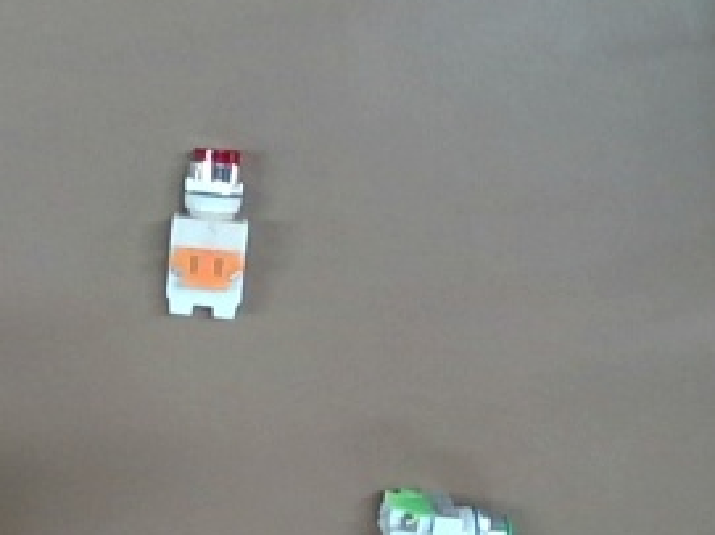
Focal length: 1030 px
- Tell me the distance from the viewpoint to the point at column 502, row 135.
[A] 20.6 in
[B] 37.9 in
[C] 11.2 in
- A
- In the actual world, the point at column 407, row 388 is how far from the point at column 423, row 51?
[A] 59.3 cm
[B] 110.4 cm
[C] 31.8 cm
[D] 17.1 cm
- D
